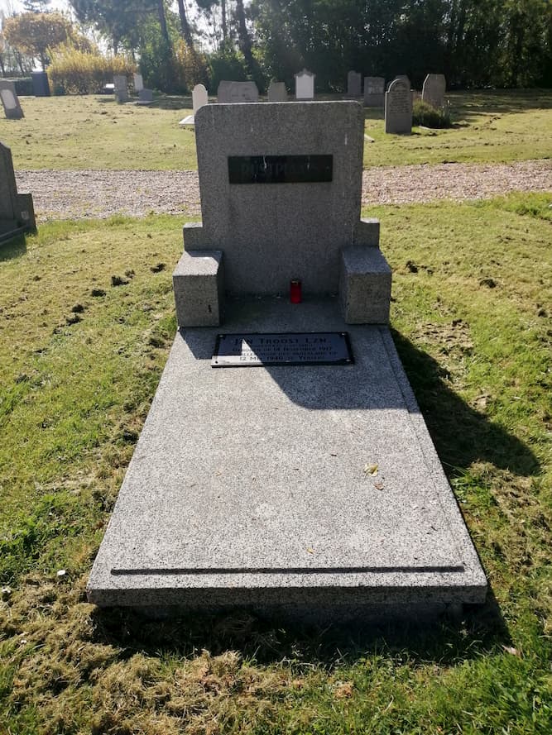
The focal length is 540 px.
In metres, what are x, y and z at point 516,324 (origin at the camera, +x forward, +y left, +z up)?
(5.12, -2.26, 0.40)

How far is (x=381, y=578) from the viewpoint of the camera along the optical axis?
2.46m

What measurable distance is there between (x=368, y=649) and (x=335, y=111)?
417cm

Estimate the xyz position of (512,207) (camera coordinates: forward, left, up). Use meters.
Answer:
(8.80, -3.82, 2.59)

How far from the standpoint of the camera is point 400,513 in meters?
2.83

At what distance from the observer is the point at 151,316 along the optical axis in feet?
18.6

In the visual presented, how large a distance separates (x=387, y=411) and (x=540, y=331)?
2179 mm

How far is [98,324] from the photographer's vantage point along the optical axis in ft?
18.2

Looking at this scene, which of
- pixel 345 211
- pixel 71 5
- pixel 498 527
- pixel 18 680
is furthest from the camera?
pixel 71 5

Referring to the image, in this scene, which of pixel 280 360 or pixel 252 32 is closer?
pixel 280 360

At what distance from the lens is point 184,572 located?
253 centimetres

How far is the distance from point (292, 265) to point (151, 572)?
3.51 meters

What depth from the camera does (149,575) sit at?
2531 millimetres

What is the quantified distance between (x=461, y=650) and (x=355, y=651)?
0.46 meters

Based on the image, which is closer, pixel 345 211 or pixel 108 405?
pixel 108 405

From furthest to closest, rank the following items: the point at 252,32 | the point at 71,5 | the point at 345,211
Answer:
the point at 71,5, the point at 252,32, the point at 345,211

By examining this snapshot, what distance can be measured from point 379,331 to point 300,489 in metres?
2.09

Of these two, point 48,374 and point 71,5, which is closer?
point 48,374

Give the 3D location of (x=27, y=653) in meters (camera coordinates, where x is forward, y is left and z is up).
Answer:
(2.40, 1.09, -1.26)

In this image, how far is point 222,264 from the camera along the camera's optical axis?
5.21 meters

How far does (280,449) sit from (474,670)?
155 cm

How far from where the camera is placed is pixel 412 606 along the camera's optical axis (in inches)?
99.7

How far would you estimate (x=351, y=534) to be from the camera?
2707 mm
